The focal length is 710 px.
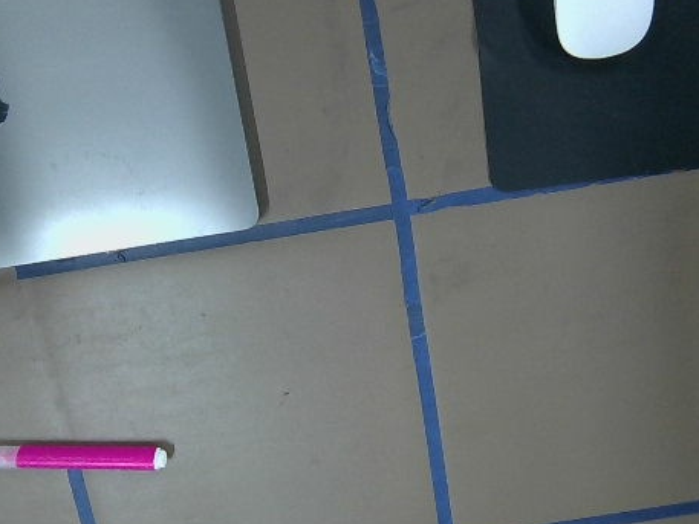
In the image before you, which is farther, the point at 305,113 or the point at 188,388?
the point at 188,388

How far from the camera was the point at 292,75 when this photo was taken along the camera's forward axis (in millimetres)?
439

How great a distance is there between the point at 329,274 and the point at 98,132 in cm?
16.5

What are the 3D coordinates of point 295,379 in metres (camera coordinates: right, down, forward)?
(-0.036, 0.079, 0.473)

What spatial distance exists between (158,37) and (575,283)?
0.30 metres

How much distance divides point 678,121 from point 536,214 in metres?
0.10

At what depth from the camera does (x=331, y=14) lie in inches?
17.05

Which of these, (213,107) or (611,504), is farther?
(611,504)

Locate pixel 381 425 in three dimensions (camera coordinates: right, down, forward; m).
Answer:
(0.022, 0.111, 0.478)

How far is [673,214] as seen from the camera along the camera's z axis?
451 mm

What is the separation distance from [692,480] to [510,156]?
261 millimetres

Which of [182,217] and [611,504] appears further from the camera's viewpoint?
[611,504]

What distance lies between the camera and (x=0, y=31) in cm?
43.0

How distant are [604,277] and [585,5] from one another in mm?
167

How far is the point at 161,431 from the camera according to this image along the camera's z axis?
1.576ft

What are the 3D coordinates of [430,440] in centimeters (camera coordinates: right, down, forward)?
(5.5, 12.2, 47.9)

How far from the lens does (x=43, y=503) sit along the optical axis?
0.49 m

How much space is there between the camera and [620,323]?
0.46m

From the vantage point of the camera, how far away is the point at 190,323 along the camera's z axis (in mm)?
467

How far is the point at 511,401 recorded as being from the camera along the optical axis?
47.4cm

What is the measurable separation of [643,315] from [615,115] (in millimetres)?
131
